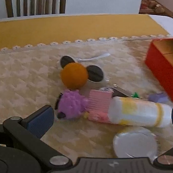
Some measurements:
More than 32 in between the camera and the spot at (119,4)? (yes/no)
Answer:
Yes.
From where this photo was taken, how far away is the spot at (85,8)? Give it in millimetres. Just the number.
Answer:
1296
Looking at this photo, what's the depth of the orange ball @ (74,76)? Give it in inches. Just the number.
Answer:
13.7
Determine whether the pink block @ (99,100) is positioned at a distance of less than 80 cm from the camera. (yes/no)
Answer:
Yes.
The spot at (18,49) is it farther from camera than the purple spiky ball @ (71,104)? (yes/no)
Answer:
Yes.
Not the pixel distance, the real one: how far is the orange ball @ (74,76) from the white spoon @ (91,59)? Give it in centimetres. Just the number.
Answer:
11.2
